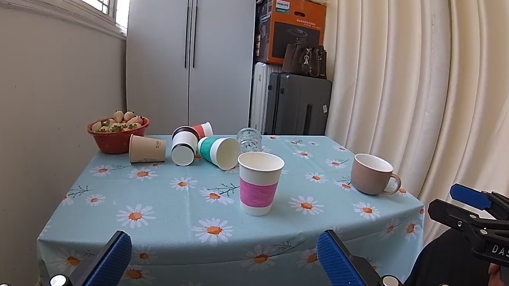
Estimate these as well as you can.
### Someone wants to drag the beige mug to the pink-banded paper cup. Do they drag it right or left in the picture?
Left.

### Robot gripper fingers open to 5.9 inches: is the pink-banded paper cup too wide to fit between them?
Nope.

